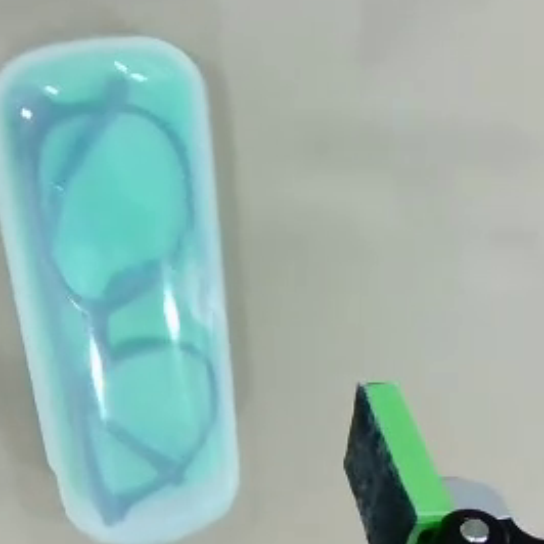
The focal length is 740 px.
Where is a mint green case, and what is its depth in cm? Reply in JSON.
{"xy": [99, 123], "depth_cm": 20.0}
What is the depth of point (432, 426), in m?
0.280
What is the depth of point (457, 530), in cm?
9.5
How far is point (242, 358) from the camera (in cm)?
25.0
